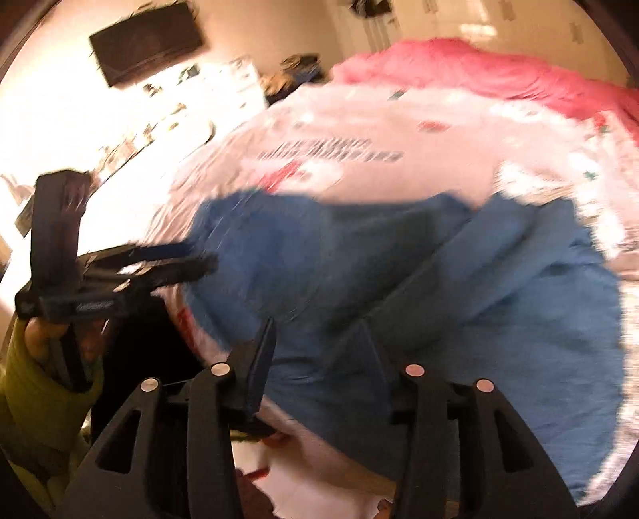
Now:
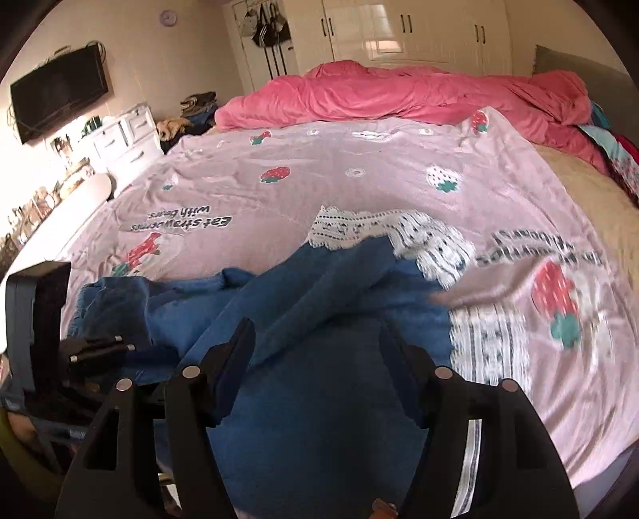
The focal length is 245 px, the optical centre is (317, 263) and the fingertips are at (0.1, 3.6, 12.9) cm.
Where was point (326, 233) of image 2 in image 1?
[514, 188]
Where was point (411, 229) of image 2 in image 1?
[586, 201]
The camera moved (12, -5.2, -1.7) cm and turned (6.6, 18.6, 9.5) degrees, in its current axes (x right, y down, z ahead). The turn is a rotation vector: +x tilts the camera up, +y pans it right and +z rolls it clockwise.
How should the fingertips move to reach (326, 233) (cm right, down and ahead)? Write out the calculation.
Match in image 1: (514, 188)
Lens distortion: too large to triangulate
Depth by eye ≈ 29.7 cm
Right of the camera = (x - centre x) × depth / focal length = (326 - 317) × 29.7 / 245 = 1.1 cm
Down from the camera = (y - centre y) × depth / focal length = (233 - 263) × 29.7 / 245 = -3.6 cm
Offset = (right, down, depth) - fingertips = (1.1, -3.6, 29.7) - (0.1, 3.6, 12.9) = (1.0, -7.2, 16.8) cm
Is that point where the fingertips would close? no
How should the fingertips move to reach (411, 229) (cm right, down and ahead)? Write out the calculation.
Match in image 1: (586, 201)
Lens distortion: too large to triangulate
Depth by eye ≈ 24.2 cm
Right of the camera ≈ 9.9 cm
Down from the camera ≈ -3.5 cm
Offset = (right, down, depth) - fingertips = (9.9, -3.5, 24.2) - (0.1, 3.6, 12.9) = (9.8, -7.1, 11.3) cm
Is that point where the fingertips would close? no
